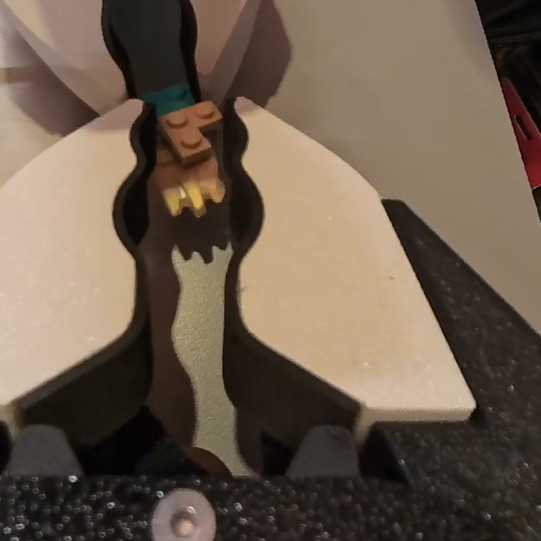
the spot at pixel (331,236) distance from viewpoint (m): 0.089
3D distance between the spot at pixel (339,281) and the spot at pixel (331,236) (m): 0.009
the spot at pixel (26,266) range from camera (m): 0.078
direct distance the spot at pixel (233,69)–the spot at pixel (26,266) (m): 0.089
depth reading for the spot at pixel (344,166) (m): 0.103
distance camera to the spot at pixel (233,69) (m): 0.143
